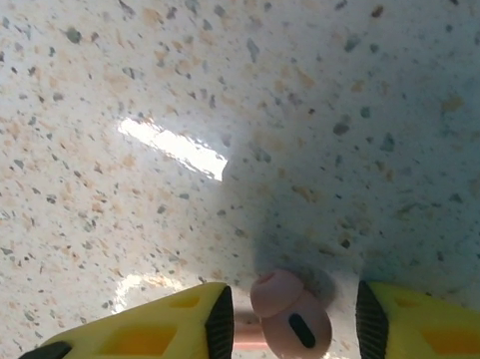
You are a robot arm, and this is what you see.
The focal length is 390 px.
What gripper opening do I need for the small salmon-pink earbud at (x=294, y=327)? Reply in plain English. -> Roughly 19 mm.
